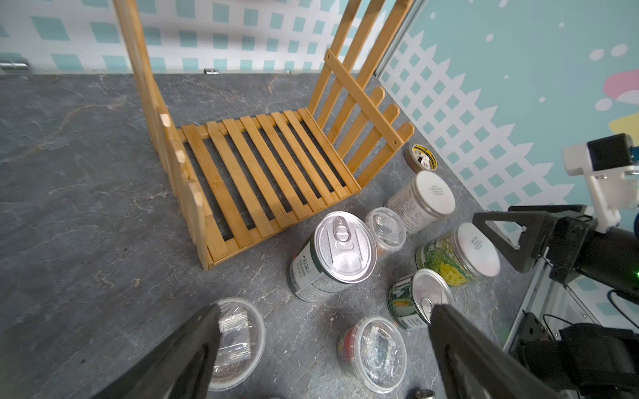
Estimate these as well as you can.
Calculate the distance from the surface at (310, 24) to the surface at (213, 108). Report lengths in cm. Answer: 32.6 centimeters.
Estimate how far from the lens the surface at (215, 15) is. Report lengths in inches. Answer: 16.7 inches.
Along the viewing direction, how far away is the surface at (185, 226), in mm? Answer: 297 millimeters.
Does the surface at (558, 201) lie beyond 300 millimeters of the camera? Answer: Yes.
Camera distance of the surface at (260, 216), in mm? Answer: 323 millimeters.
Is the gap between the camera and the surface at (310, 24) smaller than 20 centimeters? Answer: No.
